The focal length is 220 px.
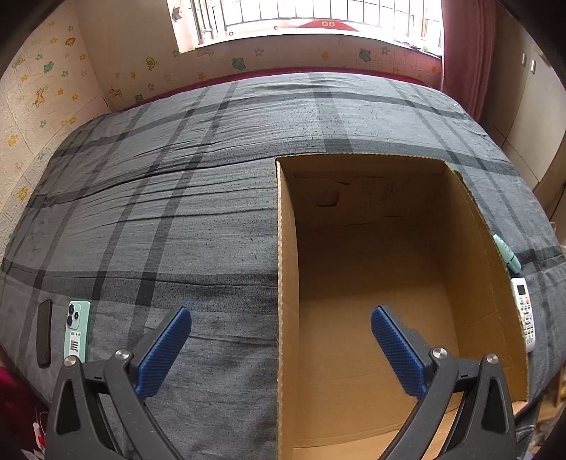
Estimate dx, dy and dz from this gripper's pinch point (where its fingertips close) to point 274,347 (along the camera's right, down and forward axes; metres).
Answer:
(-0.005, 0.076, 0.087)

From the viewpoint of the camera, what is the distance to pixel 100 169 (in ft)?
1.606

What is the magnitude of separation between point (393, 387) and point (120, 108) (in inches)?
71.42

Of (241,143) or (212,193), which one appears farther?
(241,143)

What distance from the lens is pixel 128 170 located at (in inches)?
17.64

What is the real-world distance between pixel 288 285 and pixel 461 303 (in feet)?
0.716

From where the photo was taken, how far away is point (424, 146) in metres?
0.391

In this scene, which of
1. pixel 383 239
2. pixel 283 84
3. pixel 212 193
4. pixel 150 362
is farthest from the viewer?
pixel 283 84

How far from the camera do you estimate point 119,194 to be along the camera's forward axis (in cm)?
39.7

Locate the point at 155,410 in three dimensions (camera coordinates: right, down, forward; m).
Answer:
(-0.148, 0.198, 0.172)

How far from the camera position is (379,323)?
103mm

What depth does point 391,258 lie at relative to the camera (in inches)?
10.16

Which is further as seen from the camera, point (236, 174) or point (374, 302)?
point (236, 174)

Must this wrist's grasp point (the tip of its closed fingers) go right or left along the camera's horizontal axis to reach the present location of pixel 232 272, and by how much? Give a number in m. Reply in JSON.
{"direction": "left", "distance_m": 0.059}

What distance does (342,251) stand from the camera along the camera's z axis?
272mm

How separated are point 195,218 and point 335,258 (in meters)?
0.223

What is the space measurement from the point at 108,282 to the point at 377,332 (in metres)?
0.374

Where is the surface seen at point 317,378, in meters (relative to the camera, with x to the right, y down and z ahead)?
(0.040, 0.140, 0.195)

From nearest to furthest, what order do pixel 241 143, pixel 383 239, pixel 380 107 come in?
1. pixel 383 239
2. pixel 241 143
3. pixel 380 107

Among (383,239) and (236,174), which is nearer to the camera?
(383,239)

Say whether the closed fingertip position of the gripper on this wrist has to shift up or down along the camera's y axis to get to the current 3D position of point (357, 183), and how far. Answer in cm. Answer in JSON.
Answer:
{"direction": "up", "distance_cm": 10.7}

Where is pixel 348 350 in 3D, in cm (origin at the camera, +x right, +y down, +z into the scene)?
(7.5, 11.4, 20.6)

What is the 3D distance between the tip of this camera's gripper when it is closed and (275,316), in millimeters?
116

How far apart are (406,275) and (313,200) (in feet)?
0.506

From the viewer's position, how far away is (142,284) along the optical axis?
27.0cm

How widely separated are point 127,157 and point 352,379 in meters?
0.721

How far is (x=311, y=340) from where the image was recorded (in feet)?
0.715
